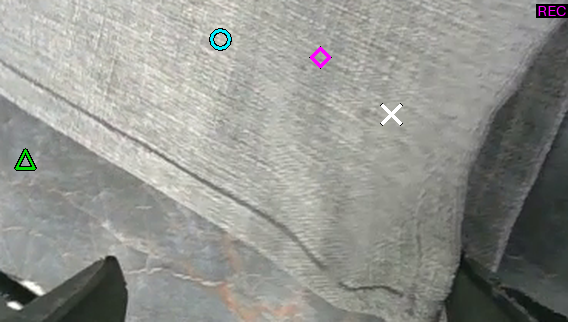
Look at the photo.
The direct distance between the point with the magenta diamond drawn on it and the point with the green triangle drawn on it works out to 0.114 m.
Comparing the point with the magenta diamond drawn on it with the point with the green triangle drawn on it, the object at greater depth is the point with the green triangle drawn on it.
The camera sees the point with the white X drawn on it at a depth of 0.151 m.
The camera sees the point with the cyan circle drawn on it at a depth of 0.171 m.
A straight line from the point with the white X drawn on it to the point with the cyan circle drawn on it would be 0.049 m long.
